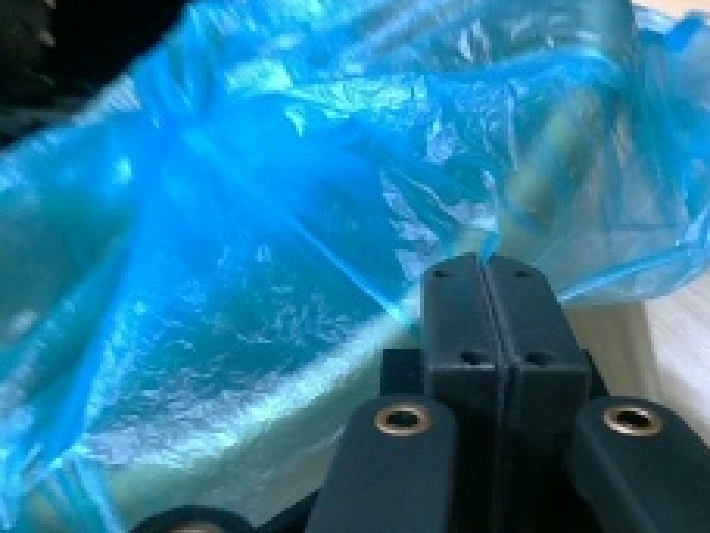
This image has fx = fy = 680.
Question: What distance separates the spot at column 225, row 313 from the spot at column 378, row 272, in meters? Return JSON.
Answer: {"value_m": 0.033}

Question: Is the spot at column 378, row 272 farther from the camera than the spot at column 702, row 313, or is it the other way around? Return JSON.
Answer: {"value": "spot at column 702, row 313"}

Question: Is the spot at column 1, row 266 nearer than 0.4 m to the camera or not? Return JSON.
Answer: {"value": true}

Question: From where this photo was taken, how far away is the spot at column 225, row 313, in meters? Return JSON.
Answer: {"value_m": 0.143}

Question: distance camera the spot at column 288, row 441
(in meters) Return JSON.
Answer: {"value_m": 0.130}

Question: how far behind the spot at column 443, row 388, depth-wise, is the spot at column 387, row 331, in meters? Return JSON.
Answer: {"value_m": 0.052}

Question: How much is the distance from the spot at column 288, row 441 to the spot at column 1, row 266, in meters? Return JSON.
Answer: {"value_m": 0.107}

